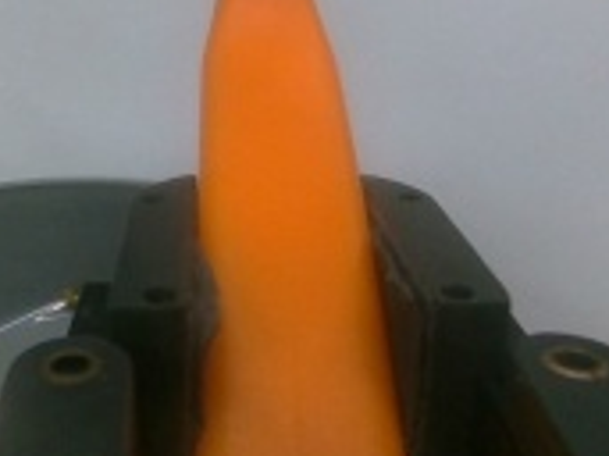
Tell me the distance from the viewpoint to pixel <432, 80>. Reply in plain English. Somewhere near 0.248 m.
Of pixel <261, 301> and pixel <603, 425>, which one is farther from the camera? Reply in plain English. The more distant is pixel <261, 301>.
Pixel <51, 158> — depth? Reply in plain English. 0.229 m from the camera.
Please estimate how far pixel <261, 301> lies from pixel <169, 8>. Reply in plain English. Looks like 0.212 m.
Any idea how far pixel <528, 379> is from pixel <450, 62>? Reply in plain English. Estimated: 0.196 m.
